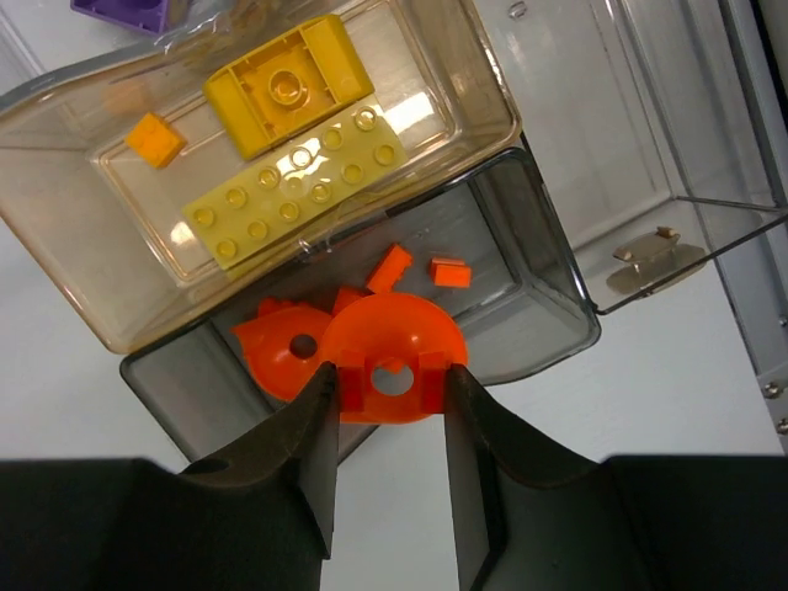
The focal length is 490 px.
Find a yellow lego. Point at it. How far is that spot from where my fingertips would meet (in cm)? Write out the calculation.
Where the fingertips would meet: at (393, 375), depth ≈ 14.9 cm
Yellow lego: at (299, 79), depth ≈ 18.3 cm
Forward = object depth - fingertip depth = 18.3 - 14.9 = 3.4 cm
Right of the fingertips ≈ -3.6 cm
Down from the fingertips ≈ -10.7 cm
Distance = √(forward² + right² + down²) = √(3.4² + (-3.6)² + (-10.7)²) = 11.8 cm
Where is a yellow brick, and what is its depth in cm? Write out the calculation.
Pixel: (154, 140)
Edge pixels: (141, 157), (169, 125)
Size in the image = √((169 - 141)² + (157 - 125)²) = 43 px
True size ≈ 1.7 cm
Distance = focal length · true size / size in the image = 490 · 1.7 / 43 = 19.4 cm
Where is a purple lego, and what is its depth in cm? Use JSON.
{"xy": [152, 19], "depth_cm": 17.4}
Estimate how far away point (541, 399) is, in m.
0.259
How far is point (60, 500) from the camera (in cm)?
3.3
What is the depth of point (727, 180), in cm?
23.6
